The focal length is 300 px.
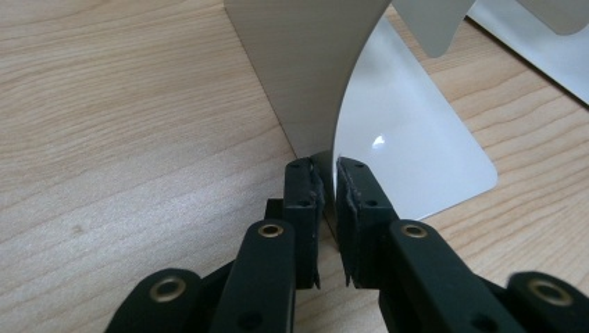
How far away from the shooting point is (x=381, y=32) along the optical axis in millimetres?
166

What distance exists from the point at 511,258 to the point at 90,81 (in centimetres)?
18.3

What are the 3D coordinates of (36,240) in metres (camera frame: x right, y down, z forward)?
(-0.080, 0.023, 0.093)

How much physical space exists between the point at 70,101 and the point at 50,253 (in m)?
0.06

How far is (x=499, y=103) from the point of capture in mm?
158

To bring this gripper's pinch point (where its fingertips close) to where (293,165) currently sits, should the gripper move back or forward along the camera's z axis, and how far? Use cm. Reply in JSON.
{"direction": "back", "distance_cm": 2.0}

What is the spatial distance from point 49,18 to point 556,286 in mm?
197

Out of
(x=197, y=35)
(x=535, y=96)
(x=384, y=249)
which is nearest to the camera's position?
(x=384, y=249)

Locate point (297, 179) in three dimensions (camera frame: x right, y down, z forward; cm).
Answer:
(0.1, 0.4, 8.5)

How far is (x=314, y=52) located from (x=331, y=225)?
0.165 ft

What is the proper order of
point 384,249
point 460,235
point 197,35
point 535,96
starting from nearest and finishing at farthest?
point 384,249
point 460,235
point 197,35
point 535,96

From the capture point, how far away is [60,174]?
104 millimetres

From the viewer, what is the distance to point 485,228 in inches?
4.79

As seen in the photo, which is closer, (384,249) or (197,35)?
(384,249)

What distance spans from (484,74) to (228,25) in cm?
14.1

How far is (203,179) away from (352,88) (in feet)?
0.26

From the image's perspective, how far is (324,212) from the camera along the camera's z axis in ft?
0.32

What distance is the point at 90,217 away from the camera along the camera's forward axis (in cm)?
9.9

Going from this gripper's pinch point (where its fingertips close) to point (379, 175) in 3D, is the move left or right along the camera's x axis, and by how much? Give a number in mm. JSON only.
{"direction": "right", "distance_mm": 22}

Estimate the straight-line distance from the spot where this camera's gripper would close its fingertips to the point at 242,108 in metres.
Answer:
0.05

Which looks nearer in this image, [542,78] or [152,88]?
[152,88]

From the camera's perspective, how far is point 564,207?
0.437ft

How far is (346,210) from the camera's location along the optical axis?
0.08m

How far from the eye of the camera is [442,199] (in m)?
0.11

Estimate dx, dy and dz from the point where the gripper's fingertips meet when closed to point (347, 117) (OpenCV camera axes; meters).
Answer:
(0.013, -0.029, 0.014)

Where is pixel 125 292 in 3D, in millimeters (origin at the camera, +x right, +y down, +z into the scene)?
(-51, 38, 91)

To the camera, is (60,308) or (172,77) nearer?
(60,308)
